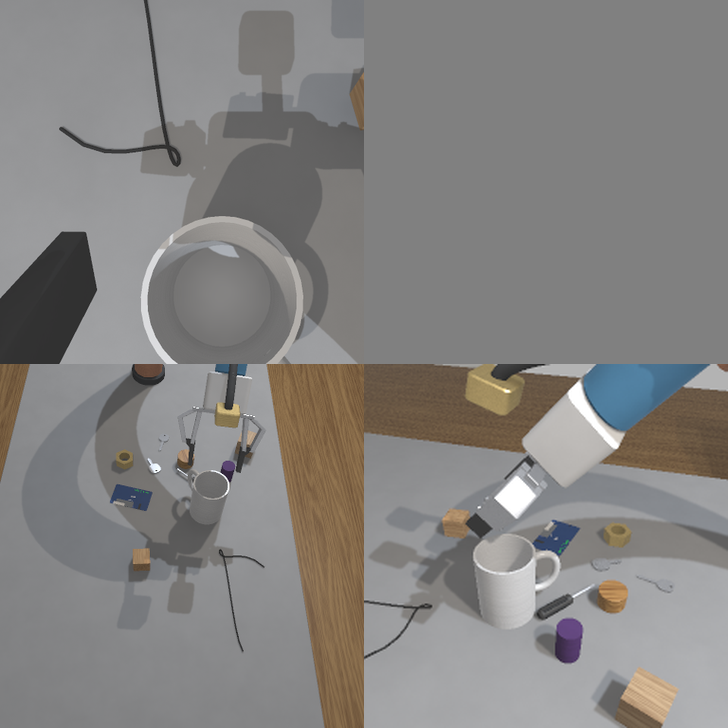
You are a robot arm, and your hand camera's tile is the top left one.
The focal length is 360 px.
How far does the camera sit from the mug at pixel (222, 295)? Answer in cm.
25.3

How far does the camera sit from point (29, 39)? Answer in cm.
33.7

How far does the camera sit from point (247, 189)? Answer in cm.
27.7

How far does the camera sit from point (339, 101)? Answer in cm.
29.0

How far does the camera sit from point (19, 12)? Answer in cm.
34.7

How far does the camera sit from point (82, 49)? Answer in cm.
32.9

